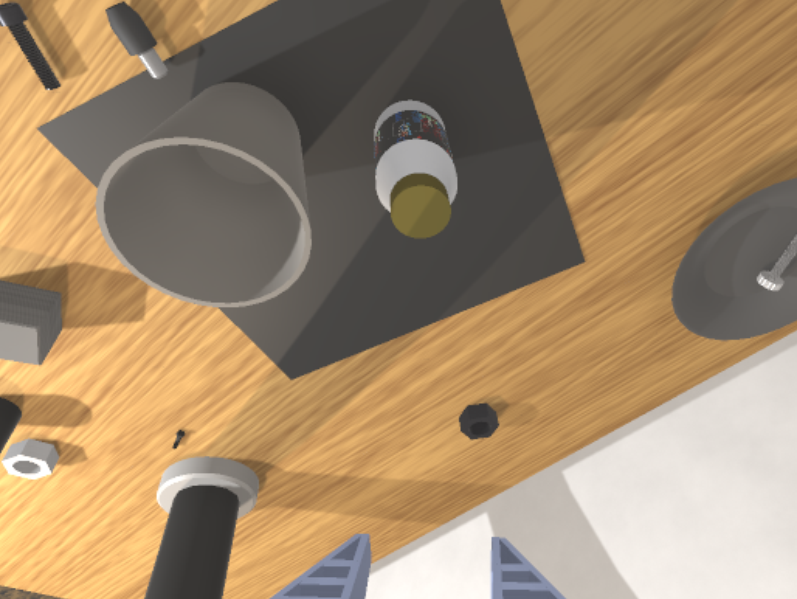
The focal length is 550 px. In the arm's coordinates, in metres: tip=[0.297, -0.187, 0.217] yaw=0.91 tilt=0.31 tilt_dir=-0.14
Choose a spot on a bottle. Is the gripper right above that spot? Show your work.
Bottle: pixel (414, 168)
Going straight down, the gripper lands at: (399, 197)
Error right in the picture: about 0.009 m
Error up in the picture: about 0.007 m
Picture right, in the arm's axes = (cos(yaw), sin(yaw)) = (cos(0.91), sin(0.91)) = (0.614, 0.790)
Picture up, in the arm's axes = (-sin(yaw), cos(yaw)) = (-0.790, 0.614)
Move = error right * picture right + error up * picture up = 0.009 * (0.614, 0.790) + 0.007 * (-0.790, 0.614) = (0.000, 0.011) m
New position = tip + move = (0.297, -0.187) + (0.000, 0.011) = (0.297, -0.176) m
Distance to move = sqrt(0.000^2 + 0.011^2) = 0.011 m
Lined up (within 0.02 m)? 0.011 < 0.02, so yes
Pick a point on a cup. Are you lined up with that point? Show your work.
Cup: pixel (213, 200)
Going straight down, the gripper lands at: (399, 197)
Error right in the picture: about -0.107 m
Error up in the picture: about -0.030 m
Picture right, in the arm's axes = (cos(yaw), sin(yaw)) = (cos(0.91), sin(0.91)) = (0.614, 0.790)
Picture up, in the arm's axes = (-sin(yaw), cos(yaw)) = (-0.790, 0.614)
Move = error right * picture right + error up * picture up = -0.107 * (0.614, 0.790) + (-0.030) * (-0.790, 0.614) = (-0.042, -0.103) m
New position = tip + move = (0.297, -0.187) + (-0.042, -0.103) = (0.255, -0.290) m
Distance to move = sqrt((-0.042)^2 + (-0.103)^2) = 0.111 m
Lined up (within 0.02 m)? 0.111 >= 0.02, so no
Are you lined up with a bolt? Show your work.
Bolt: pixel (25, 41)
Going straight down, the gripper lands at: (399, 197)
Error right in the picture: about -0.176 m
Error up in the picture: about 0.052 m
Picture right, in the arm's axes = (cos(yaw), sin(yaw)) = (cos(0.91), sin(0.91)) = (0.614, 0.790)
Picture up, in the arm's axes = (-sin(yaw), cos(yaw)) = (-0.790, 0.614)
Move = error right * picture right + error up * picture up = -0.176 * (0.614, 0.790) + 0.052 * (-0.790, 0.614) = (-0.149, -0.107) m
New position = tip + move = (0.297, -0.187) + (-0.149, -0.107) = (0.148, -0.294) m
Distance to move = sqrt((-0.149)^2 + (-0.107)^2) = 0.183 m
Lined up (within 0.02 m)? 0.183 >= 0.02, so no
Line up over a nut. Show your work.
Nut: pixel (478, 427)
Going straight down, the gripper lands at: (399, 197)
Error right in the picture: about 0.057 m
Error up in the picture: about -0.303 m
Picture right, in the arm's axes = (cos(yaw), sin(yaw)) = (cos(0.91), sin(0.91)) = (0.614, 0.790)
Picture up, in the arm's axes = (-sin(yaw), cos(yaw)) = (-0.790, 0.614)
Move = error right * picture right + error up * picture up = 0.057 * (0.614, 0.790) + (-0.303) * (-0.790, 0.614) = (0.274, -0.141) m
New position = tip + move = (0.297, -0.187) + (0.274, -0.141) = (0.571, -0.328) m
Distance to move = sqrt(0.274^2 + (-0.141)^2) = 0.308 m
Lined up already (within 0.02 m)? 0.308 >= 0.02, so no
